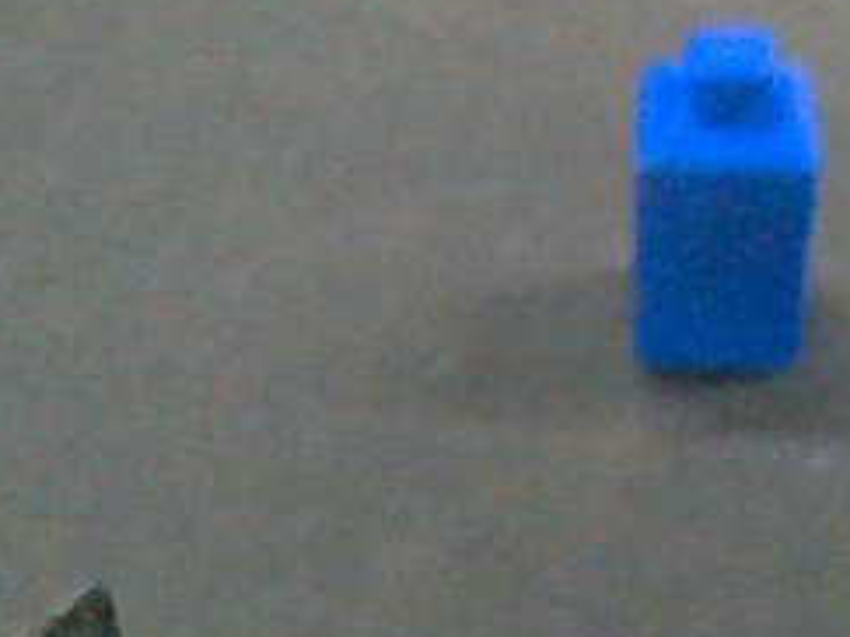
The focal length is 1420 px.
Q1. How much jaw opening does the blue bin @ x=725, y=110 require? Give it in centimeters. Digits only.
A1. 4.4

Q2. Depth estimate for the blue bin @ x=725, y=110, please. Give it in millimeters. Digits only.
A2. 351

